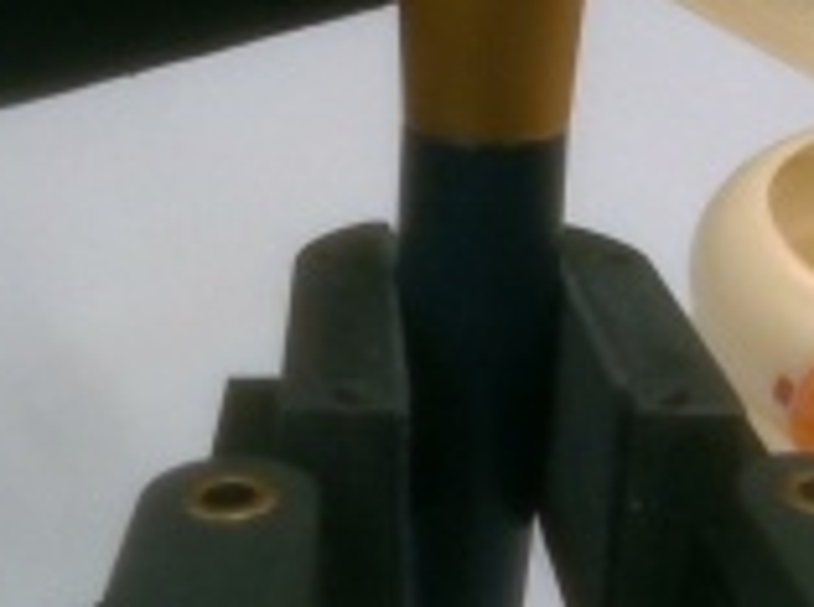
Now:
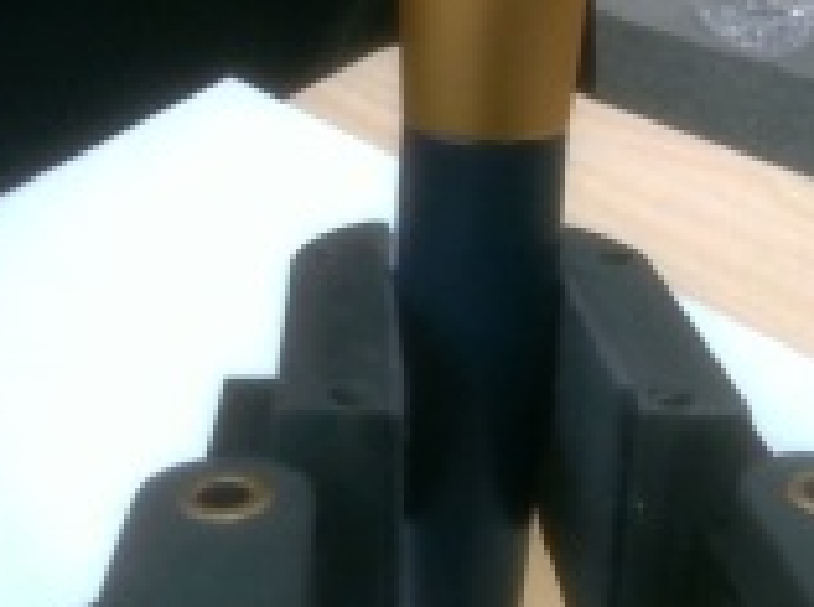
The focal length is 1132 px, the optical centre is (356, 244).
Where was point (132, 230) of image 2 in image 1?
hidden
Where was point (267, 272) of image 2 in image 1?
[625, 88]
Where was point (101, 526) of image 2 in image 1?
hidden
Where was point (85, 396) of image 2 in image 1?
hidden
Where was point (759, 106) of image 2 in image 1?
out of view
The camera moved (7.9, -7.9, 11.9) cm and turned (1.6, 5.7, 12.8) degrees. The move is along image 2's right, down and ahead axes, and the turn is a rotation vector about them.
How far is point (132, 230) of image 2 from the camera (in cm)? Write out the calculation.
Match in image 1: hidden, so can't triangulate
Depth ≈ 39.8 cm
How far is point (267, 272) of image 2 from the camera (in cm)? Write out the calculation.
Match in image 1: (625, 88)
Lens distortion: small
With the camera's turn undone = (625, 88) rotated by (-1.6, -5.7, -12.8) degrees = (472, 80)
Shift in x = 472 − 267 = 205 px
Pixels from centre = 472 − 356 = 116 px
Depth = (focal length × move right − pixels from centre × move ahead) ÷ shift = (1132 × 7.9 − 116 × 11.9) ÷ 205 = (8942.8 − 1380.4) ÷ 205 = 7562.4 ÷ 205 = 36.9 cm
